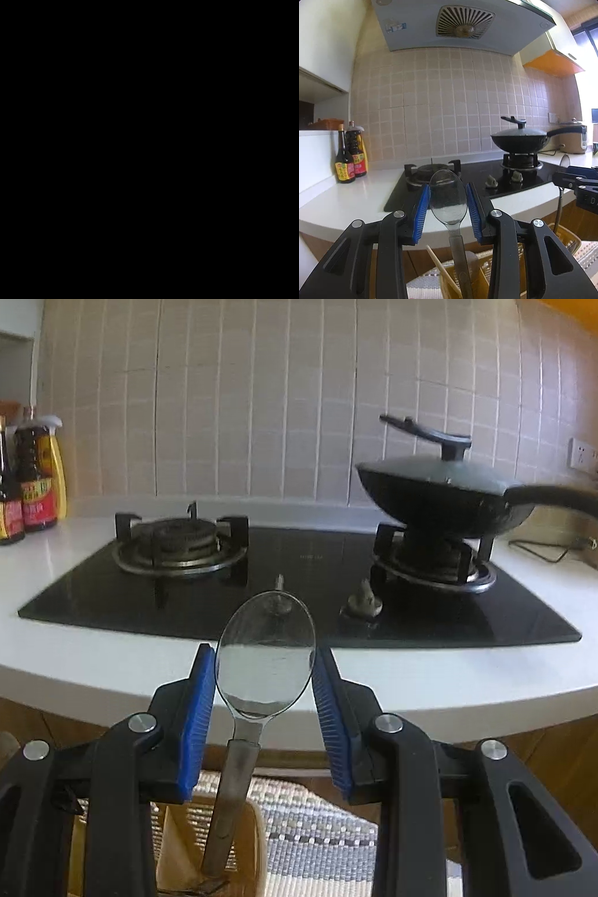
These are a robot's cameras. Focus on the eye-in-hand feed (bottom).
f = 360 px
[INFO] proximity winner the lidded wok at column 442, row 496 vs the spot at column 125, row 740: spot at column 125, row 740
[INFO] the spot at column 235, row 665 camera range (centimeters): 12.2
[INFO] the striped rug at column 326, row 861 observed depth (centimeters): 23.9
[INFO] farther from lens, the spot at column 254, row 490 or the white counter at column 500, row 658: spot at column 254, row 490
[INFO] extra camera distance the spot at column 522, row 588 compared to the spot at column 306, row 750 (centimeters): 21.6
